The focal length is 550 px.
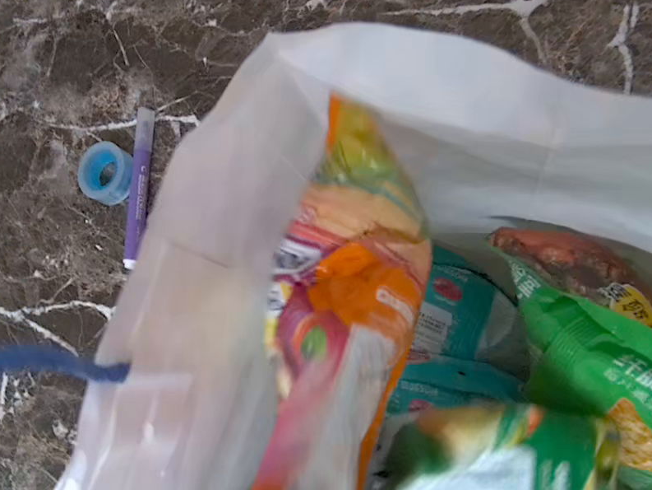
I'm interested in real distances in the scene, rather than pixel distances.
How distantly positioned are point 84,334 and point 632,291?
0.408 m

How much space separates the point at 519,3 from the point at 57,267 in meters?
0.431

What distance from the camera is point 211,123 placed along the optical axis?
14.9 cm

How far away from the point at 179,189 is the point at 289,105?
3.7 cm

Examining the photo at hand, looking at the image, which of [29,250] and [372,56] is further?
[29,250]

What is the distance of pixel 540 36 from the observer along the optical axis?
16.37 inches

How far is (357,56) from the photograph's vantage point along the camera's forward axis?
0.146 meters

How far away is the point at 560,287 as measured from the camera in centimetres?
24.8

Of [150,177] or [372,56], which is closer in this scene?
[372,56]

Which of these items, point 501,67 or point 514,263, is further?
point 514,263

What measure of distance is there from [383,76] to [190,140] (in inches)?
2.11

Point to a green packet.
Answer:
[645,385]

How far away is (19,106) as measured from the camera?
0.541 metres

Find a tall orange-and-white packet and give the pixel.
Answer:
[344, 315]

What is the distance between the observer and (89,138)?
1.669 feet

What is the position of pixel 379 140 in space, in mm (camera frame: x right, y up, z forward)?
(15, 28, 163)

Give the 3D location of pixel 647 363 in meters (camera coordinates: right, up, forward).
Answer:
(0.117, -0.042, 0.213)

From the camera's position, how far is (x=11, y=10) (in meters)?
0.573

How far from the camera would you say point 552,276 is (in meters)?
0.252
